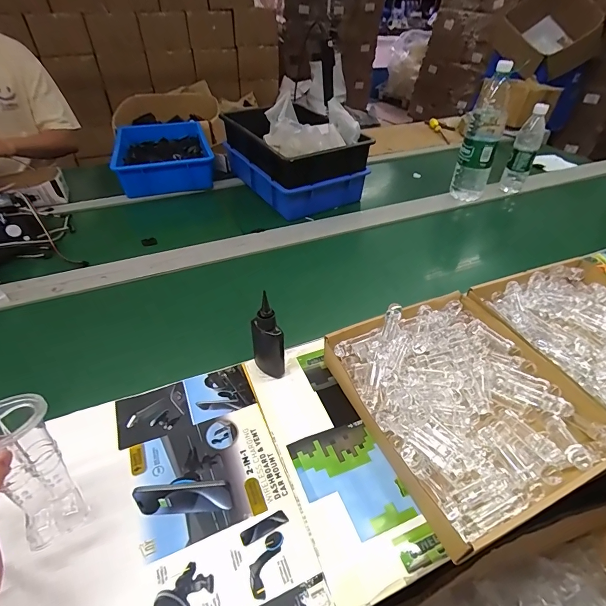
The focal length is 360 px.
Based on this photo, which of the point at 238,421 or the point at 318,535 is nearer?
the point at 318,535

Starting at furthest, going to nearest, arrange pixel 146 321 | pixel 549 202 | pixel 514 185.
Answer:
pixel 549 202, pixel 514 185, pixel 146 321

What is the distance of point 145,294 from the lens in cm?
78.5

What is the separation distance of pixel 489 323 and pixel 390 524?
353 millimetres

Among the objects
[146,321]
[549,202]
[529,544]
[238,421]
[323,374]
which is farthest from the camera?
[549,202]

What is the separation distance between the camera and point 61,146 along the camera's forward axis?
1.223 m

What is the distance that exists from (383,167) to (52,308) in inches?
42.16

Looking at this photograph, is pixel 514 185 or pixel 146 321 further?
pixel 514 185

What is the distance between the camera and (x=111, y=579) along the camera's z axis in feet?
1.188

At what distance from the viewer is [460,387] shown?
0.481 metres

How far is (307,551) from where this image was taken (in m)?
0.385

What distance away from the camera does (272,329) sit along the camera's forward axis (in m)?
0.500

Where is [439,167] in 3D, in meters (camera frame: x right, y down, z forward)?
(0.461, -0.458, 1.228)

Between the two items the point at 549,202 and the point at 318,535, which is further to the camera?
the point at 549,202

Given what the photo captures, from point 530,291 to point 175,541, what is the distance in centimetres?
64.4

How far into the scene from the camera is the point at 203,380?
1.792 feet

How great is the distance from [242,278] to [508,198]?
803mm

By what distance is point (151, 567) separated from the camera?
370 mm

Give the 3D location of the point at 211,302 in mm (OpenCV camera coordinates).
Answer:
(-226, -1, 899)

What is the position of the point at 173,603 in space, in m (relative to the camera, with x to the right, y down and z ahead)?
(-0.125, 0.288, 0.350)

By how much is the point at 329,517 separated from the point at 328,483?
0.118 feet

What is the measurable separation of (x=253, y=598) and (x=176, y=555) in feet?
0.295

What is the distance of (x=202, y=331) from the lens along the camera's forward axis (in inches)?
36.36
